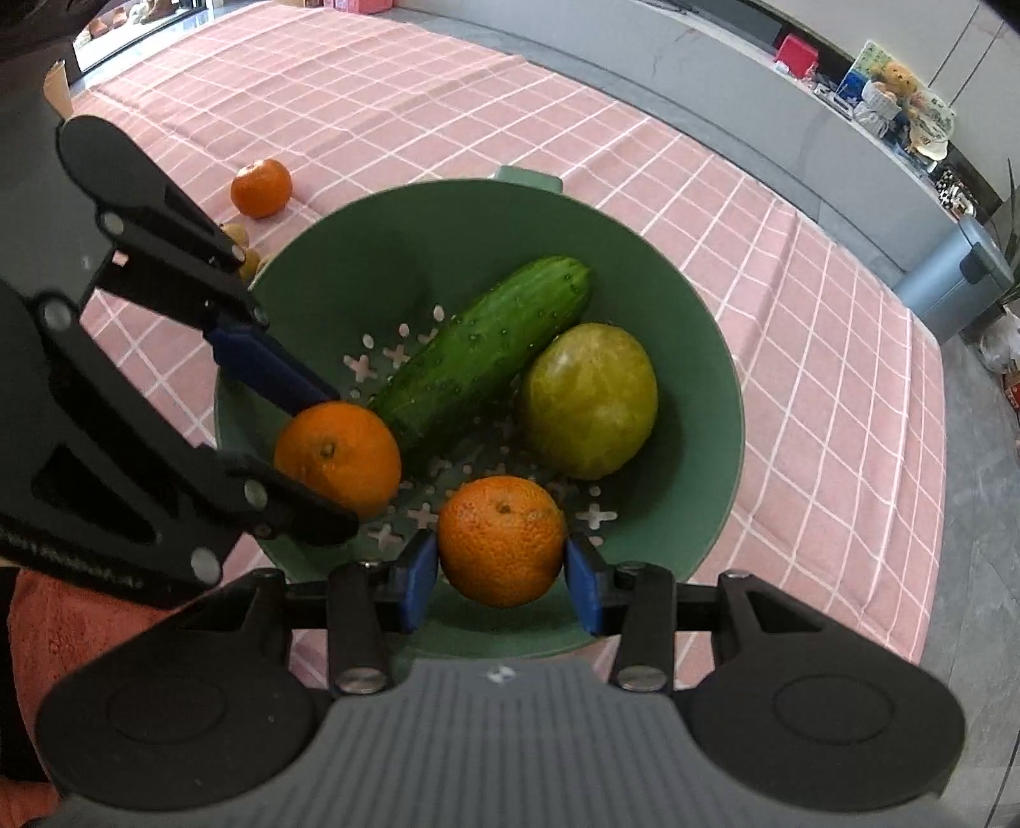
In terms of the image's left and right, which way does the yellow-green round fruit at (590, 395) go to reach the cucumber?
Left
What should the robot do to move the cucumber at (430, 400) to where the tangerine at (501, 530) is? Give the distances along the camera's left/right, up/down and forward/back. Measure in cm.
Right 2.9 cm, down 4.1 cm and back 5.3 cm
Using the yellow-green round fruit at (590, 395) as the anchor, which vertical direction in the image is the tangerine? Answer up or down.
Down
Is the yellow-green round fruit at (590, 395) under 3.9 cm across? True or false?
False
